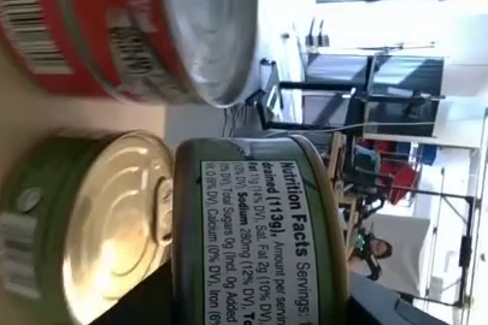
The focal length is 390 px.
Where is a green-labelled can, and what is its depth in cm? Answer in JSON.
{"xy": [260, 265], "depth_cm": 7.6}
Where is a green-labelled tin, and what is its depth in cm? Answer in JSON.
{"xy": [83, 213], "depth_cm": 12.8}
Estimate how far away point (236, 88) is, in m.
0.146
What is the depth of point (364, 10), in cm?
386.5
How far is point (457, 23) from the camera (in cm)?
370.3
